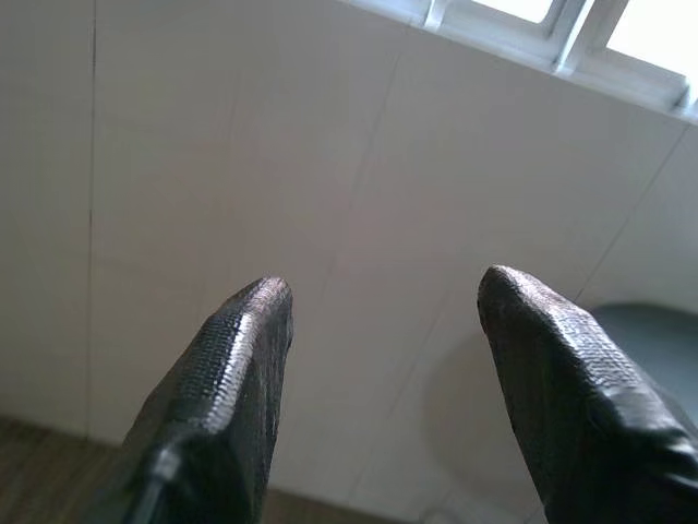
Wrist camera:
Could you check which is nearer to the camera, point (413, 364) or point (104, 94)?
(A) point (104, 94) (B) point (413, 364)
Answer: (A)
Which one is more distant from the lens: point (344, 85) or point (387, 448)?
(A) point (387, 448) (B) point (344, 85)
Answer: (A)
what depth is point (598, 36) at
(A) 588 mm (B) 976 mm
Answer: (A)
Depth of point (339, 118) from the viewer?
(A) 96 mm (B) 174 mm (C) 571 mm (D) 315 mm
Answer: (C)
How far from the camera would you say point (353, 115) is?
(A) 568 mm (B) 1000 mm
Answer: (A)
Please give distance of point (387, 448) from point (413, 364).
(A) 142 mm (B) 209 mm
Answer: (B)
How distant is point (353, 115) from point (104, 94)?
(A) 597 mm (B) 335 mm (C) 1062 mm
Answer: (B)
